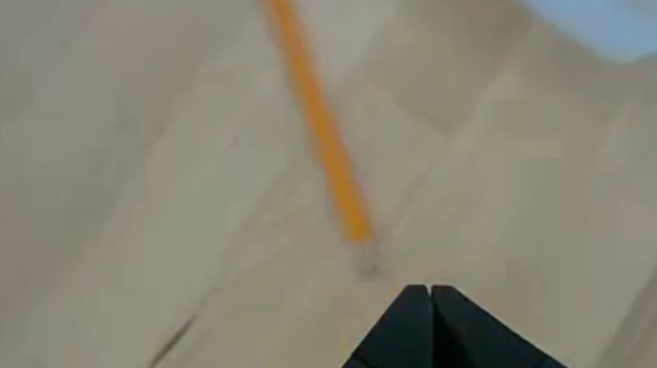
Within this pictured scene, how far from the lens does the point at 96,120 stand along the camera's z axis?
219 millimetres

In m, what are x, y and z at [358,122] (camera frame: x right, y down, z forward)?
(0.012, -0.024, 0.219)

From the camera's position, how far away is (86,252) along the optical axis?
212 millimetres

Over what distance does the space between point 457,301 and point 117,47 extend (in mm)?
179

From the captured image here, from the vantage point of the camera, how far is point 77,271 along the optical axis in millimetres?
211

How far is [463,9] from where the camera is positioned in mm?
226

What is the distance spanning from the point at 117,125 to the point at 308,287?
94 mm

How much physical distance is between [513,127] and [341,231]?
79 millimetres

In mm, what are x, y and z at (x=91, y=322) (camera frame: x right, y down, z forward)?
(-86, 51, 209)

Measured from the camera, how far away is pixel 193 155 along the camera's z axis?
217mm

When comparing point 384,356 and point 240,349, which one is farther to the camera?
point 240,349

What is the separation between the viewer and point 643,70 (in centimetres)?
22.2

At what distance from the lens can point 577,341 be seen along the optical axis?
20.7 cm

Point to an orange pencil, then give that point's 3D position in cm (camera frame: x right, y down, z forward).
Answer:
[303, 77], at (-0.9, -4.1, 22.1)

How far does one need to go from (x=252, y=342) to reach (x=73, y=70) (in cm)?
12.3

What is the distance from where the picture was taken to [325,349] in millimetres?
207

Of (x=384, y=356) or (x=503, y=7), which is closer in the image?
(x=384, y=356)
